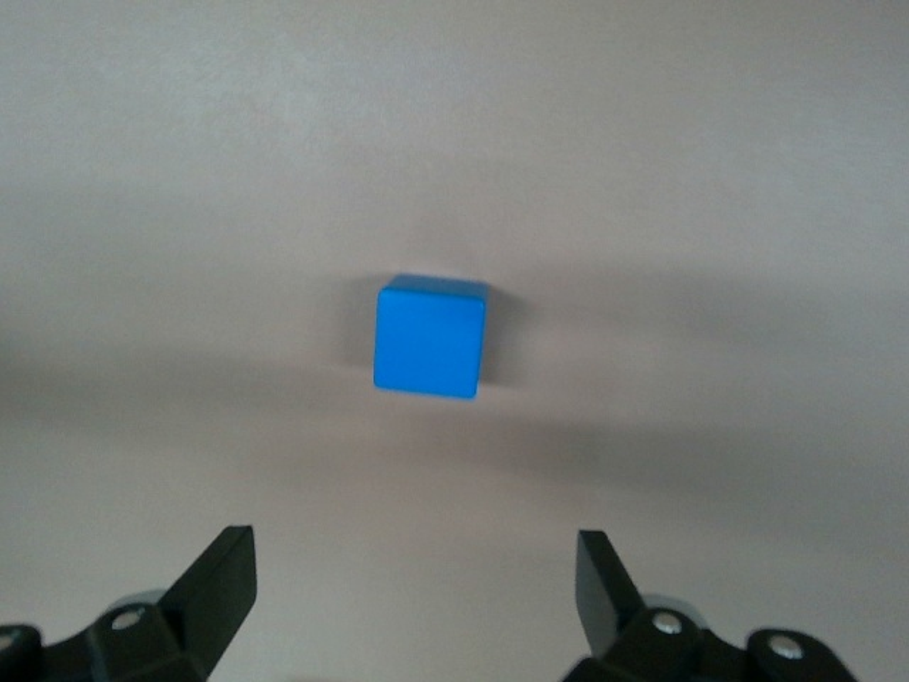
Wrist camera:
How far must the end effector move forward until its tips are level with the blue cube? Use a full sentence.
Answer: Projected onto the approach axis, the distance from the fingertips to the blue cube comes to 9.8 cm.
